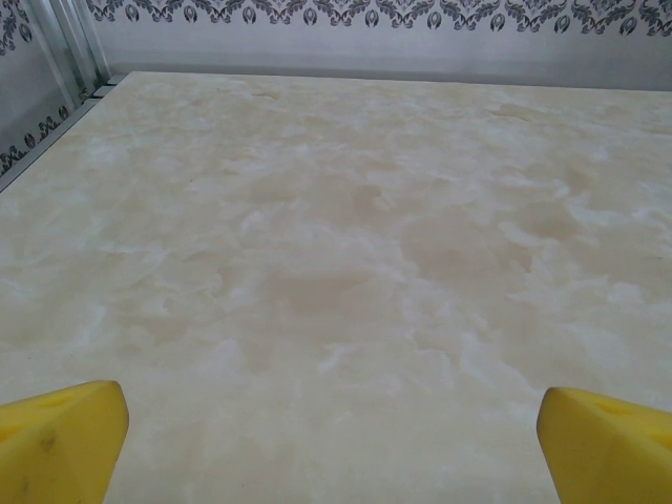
Does the cream marble-patterned tabletop seen at column 336, row 263 appear closer to the camera than the papered wall seen at column 368, row 42 in this picture? True or false?
=> True
For pixel column 386, row 287 and pixel column 185, row 394, which is farther from the camera?
=> pixel column 386, row 287
Pixel column 372, row 446 is how far from the camera (mm)? No need to be exact. Number only.
=> 157
The cream marble-patterned tabletop seen at column 336, row 263 and pixel column 120, row 301: distance (mm)? No need to be exact. Number only.
=> 112
Quick one: depth of pixel column 387, row 261 (mm)? No need to be exact. Number only.
=> 225
Give the depth of pixel column 120, row 301 relative to the camera. Measure in mm. No need to be exact. Number only.
=> 207
How far off is pixel column 463, row 406 from whoever took this picture (mm)? No need to be exact. Number only.
=> 168
